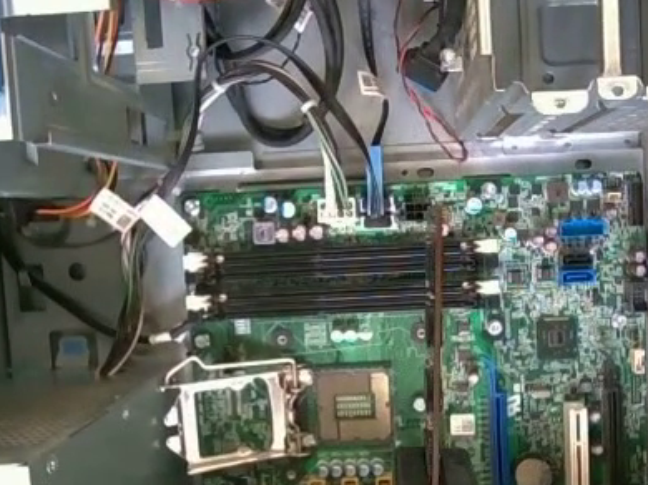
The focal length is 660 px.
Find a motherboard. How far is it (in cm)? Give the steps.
Pixel: (308, 283)
Opposite edges: (198, 361), (646, 353)
Span in pixels = √((646 - 198)² + (361 - 353)²) = 448 px
Actual span ≈ 23.7 cm
Distance from the camera = focal length · actual span / span in pixels = 660 · 23.7 / 448 = 34.9 cm
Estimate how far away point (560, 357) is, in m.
0.347
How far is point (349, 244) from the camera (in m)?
0.339
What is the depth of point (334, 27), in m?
0.300
